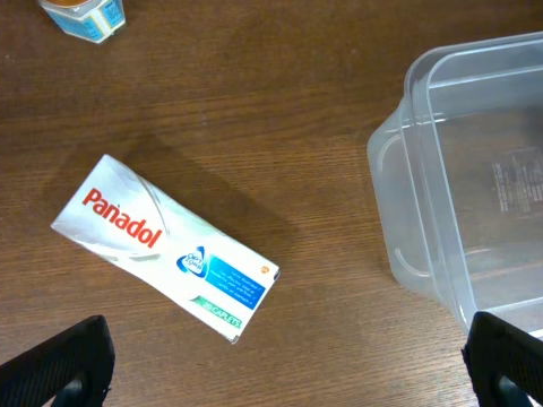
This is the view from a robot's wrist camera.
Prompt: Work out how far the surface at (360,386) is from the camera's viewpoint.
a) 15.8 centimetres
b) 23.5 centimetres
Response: b

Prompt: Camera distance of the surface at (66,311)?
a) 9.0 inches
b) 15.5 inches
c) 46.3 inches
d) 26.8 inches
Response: a

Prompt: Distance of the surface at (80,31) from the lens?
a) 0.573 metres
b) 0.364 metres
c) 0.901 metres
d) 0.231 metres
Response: d

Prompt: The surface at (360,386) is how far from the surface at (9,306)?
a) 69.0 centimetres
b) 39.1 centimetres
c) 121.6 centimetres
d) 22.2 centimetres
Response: d

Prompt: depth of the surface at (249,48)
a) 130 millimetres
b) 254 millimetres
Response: b

